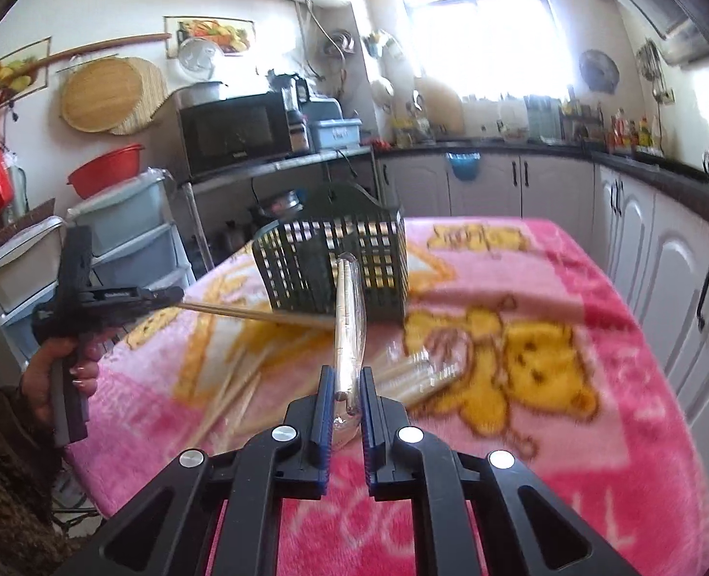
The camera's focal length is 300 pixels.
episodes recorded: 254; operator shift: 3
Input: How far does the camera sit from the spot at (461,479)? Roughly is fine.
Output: Around 0.06 m
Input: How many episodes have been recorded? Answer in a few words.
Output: 254 episodes
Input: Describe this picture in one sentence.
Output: In a kitchen, a black gripper holds a clear plastic-wrapped item over a pink bear-print blanket with a dark slotted basket and wooden sticks, while a hand at the left holds another black gripper.
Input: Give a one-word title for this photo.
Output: Kitchen
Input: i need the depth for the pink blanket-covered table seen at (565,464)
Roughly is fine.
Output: Around 0.14 m
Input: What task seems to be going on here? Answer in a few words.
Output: Putting chopsticks and wrapped utensils into a basket
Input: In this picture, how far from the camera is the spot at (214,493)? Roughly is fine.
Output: Around 0.06 m
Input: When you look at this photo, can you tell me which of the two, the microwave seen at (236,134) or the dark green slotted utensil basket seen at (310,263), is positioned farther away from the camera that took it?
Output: The microwave
